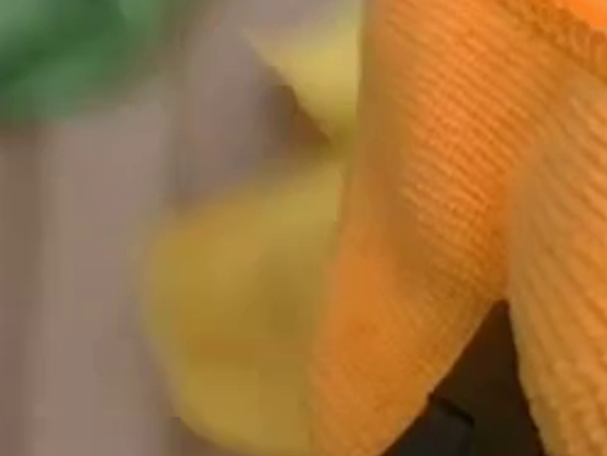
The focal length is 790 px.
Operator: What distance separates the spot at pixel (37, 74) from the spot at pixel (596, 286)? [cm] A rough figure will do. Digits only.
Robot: 29
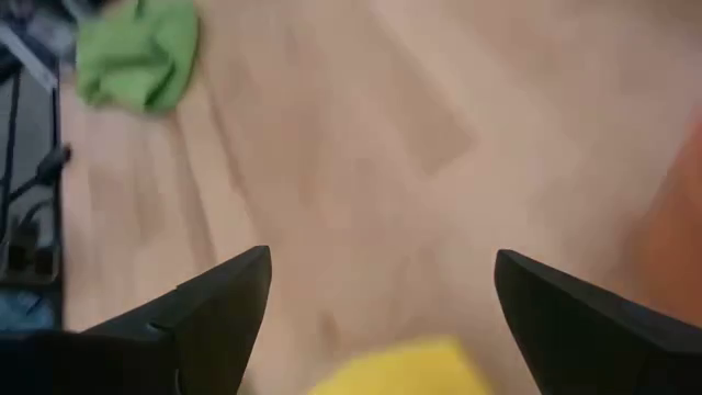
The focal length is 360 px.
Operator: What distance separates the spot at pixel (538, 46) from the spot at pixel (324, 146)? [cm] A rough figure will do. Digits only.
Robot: 19
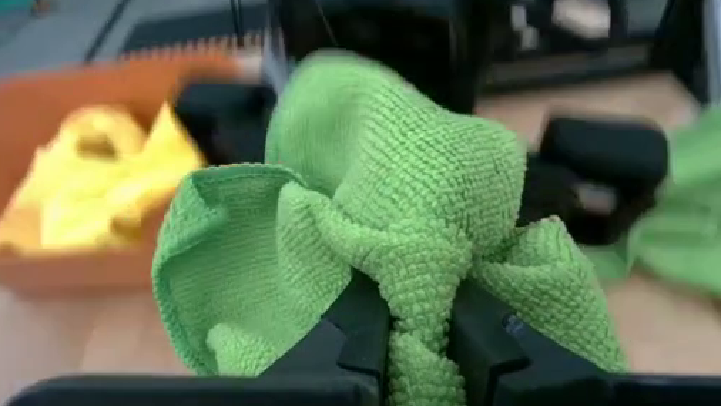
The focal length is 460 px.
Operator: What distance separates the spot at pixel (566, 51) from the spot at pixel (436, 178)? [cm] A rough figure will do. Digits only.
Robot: 48
